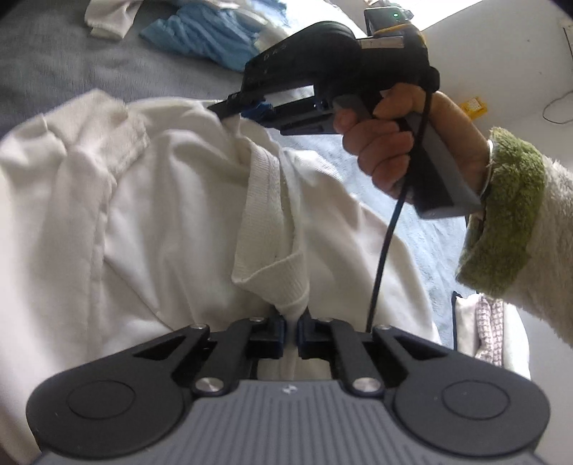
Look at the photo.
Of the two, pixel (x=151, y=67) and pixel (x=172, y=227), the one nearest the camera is pixel (x=172, y=227).
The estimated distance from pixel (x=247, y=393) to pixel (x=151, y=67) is 29.4 cm.
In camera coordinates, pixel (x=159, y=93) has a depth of 20.1 cm.
